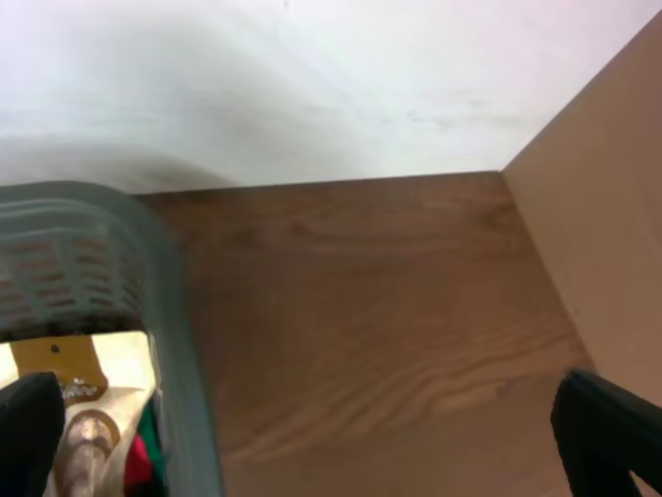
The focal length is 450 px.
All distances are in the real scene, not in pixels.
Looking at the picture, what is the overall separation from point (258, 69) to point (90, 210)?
25.2cm

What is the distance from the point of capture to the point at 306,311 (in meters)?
0.58

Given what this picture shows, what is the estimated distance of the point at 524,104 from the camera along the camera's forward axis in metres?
0.63

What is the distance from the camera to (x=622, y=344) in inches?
23.76

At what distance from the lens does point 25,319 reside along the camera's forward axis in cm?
35.1

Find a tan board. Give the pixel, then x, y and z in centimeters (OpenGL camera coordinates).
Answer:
(648,207), at (38.5, 4.9, -55.4)

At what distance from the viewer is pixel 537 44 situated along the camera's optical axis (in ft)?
1.72

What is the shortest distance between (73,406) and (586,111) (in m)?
0.69

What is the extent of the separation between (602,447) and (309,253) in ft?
1.80

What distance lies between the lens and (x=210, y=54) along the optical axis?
424mm

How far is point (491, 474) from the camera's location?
0.55 m

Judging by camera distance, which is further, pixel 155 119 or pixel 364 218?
pixel 364 218

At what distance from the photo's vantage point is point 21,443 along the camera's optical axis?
0.256 feet

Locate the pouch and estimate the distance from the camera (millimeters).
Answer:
[71,373], 340 millimeters

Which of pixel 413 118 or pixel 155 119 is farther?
pixel 413 118

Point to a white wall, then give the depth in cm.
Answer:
(222, 83), 46.1 cm

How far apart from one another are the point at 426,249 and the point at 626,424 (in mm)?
611

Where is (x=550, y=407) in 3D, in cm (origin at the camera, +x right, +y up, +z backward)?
(29.3, -21.3, -60.6)

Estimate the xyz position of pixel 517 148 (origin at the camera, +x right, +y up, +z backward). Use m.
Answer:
(0.303, 0.163, -0.737)

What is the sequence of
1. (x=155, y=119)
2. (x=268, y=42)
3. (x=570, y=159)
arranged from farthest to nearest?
(x=570, y=159)
(x=155, y=119)
(x=268, y=42)
